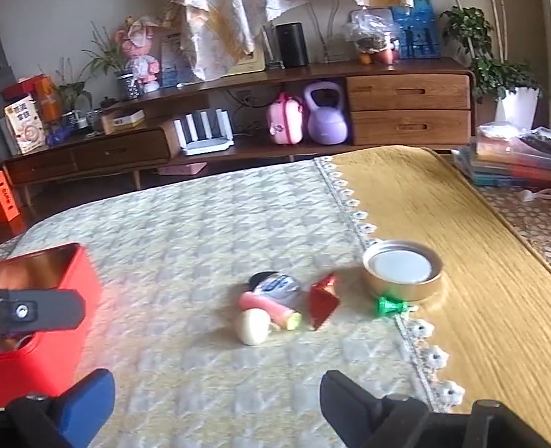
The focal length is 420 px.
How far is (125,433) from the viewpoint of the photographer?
0.266 metres

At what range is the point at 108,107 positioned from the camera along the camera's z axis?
189.6 cm

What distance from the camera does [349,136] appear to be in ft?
5.673

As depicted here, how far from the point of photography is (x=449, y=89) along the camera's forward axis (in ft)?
4.910

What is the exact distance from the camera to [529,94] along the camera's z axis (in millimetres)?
1441

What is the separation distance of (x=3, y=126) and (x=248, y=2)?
1.589m

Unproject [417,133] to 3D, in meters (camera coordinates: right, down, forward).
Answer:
(0.578, -0.374, 1.615)

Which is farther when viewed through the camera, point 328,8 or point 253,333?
point 328,8

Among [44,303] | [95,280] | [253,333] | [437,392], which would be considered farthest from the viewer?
[95,280]

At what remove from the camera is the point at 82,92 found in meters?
2.176

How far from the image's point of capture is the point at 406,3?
149.0cm

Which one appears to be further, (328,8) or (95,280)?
(328,8)

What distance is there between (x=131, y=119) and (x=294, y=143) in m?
0.792

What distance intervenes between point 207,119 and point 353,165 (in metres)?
1.447

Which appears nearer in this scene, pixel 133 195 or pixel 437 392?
pixel 437 392

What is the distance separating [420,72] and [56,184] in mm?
2209

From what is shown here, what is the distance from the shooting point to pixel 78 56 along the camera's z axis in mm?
2067

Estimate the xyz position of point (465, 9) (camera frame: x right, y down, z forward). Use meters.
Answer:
(0.813, -0.914, 1.466)

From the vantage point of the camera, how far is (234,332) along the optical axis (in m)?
0.353

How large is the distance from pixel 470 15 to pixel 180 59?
137.3 centimetres

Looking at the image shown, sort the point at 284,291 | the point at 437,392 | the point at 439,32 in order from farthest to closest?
the point at 439,32 → the point at 284,291 → the point at 437,392

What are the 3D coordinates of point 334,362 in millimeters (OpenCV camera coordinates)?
(47, 104, 307)

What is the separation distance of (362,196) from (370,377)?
0.311 metres
